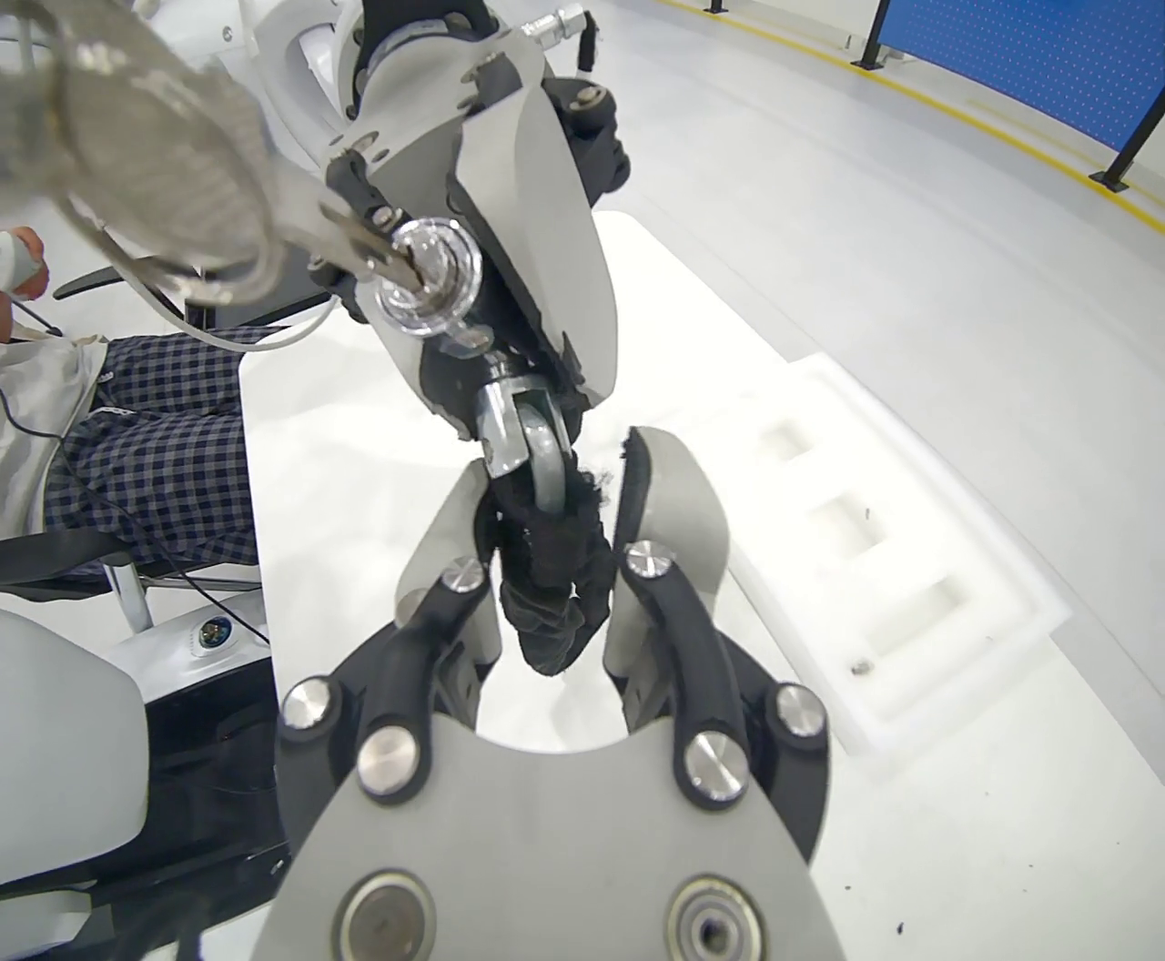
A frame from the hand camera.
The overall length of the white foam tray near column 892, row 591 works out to 323 mm.
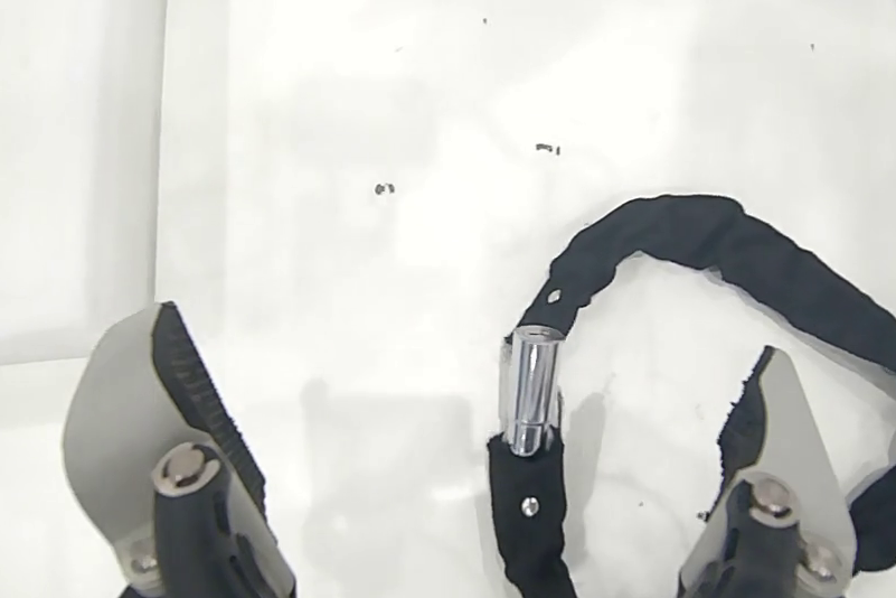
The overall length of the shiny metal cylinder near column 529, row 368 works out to 50 mm.
